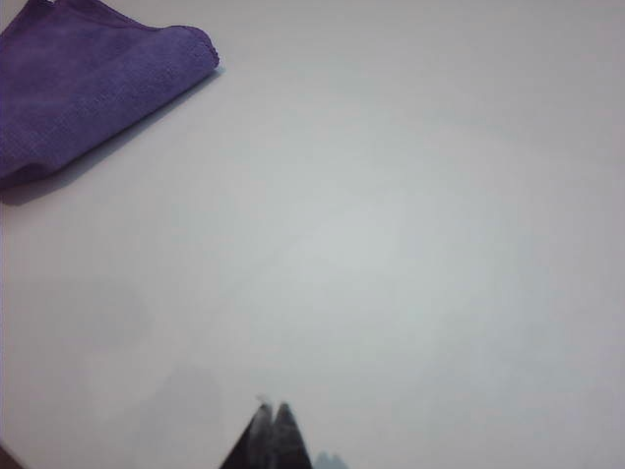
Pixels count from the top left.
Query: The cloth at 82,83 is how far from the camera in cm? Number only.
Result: 23.6
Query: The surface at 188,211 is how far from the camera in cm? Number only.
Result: 21.1
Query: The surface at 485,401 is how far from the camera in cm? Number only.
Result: 14.5
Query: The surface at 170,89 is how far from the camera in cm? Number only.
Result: 26.0
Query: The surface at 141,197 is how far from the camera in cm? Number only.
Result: 22.0
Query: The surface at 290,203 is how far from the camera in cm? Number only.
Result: 20.8
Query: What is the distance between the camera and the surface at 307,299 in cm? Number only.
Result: 17.5
